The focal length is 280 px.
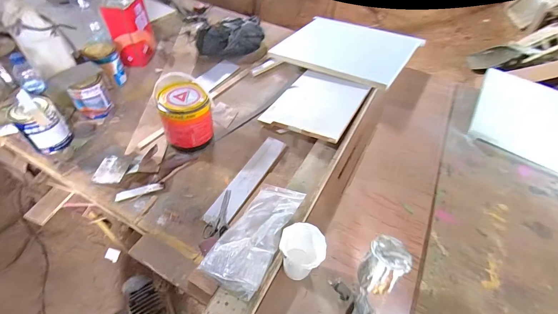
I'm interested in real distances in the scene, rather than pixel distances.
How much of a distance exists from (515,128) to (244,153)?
3.893 ft

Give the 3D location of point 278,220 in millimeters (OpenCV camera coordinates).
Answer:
(-1, 158, 703)

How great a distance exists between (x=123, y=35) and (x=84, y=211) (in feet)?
3.227

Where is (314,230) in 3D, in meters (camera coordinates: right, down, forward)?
(0.076, 0.157, 0.608)

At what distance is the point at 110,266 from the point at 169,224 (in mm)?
955

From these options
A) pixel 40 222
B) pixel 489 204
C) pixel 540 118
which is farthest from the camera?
pixel 40 222

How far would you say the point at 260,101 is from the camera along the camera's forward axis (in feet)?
3.564

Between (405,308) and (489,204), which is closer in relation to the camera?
(405,308)

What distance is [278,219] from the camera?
0.704 m

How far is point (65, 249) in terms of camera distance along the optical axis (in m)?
1.433

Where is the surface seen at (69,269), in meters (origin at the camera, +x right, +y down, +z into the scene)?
(-1.030, 0.551, 1.394)

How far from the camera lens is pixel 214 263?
2.009 feet

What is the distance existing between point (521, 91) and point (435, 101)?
488 mm

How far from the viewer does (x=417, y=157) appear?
3.030 ft

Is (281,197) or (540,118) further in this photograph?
(540,118)

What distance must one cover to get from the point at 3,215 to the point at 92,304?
73.8 cm

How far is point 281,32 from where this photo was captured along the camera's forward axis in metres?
1.448

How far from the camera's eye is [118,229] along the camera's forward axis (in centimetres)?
149.4

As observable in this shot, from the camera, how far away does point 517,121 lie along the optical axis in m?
1.238

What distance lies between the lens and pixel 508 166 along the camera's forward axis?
0.877 meters

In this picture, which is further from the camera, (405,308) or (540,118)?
(540,118)

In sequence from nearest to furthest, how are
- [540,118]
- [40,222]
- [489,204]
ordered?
[489,204] < [540,118] < [40,222]

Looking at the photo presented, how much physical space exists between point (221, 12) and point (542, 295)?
1697 mm
